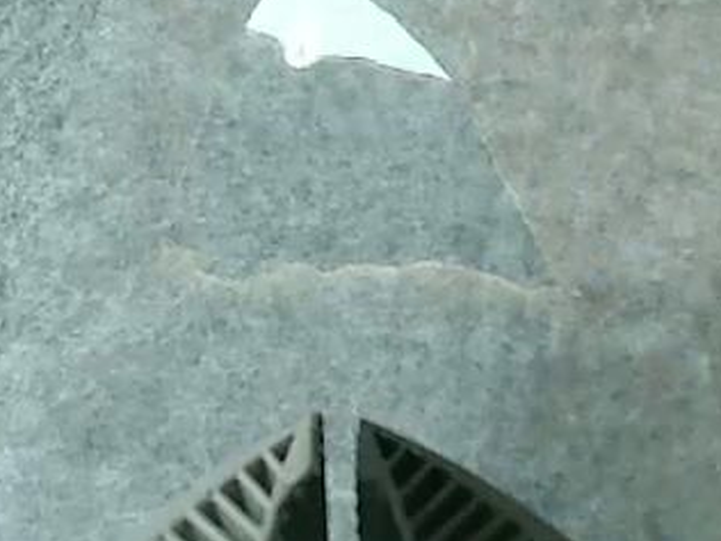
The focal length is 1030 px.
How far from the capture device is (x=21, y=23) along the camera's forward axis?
21.7 cm

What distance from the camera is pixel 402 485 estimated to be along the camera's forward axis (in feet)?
0.389

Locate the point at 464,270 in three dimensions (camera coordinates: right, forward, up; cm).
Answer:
(1.8, 17.4, 0.0)

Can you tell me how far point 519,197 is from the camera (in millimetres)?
174

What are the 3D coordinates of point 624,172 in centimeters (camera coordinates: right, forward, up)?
(4.4, 16.9, 1.6)

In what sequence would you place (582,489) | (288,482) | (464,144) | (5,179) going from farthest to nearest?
(5,179) > (464,144) > (582,489) > (288,482)

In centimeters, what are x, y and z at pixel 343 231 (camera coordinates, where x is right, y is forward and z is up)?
(-0.3, 18.3, 0.7)

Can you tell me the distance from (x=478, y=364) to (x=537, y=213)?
27 millimetres

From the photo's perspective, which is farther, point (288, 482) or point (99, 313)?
point (99, 313)

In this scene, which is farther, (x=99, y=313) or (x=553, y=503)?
(x=99, y=313)

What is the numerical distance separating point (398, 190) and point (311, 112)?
2.4cm

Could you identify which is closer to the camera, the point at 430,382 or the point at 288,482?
the point at 288,482

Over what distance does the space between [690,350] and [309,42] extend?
9.0 centimetres

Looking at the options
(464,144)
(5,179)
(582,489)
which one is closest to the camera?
(582,489)

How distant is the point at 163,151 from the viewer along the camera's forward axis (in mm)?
199

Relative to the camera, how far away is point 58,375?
194mm

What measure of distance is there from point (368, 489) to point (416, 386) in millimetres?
54

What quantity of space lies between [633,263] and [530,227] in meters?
0.018

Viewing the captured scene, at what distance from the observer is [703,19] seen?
171mm

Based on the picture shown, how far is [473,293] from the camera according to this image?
0.566ft

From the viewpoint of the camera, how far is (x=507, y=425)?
165mm

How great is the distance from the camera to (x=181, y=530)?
0.364 feet
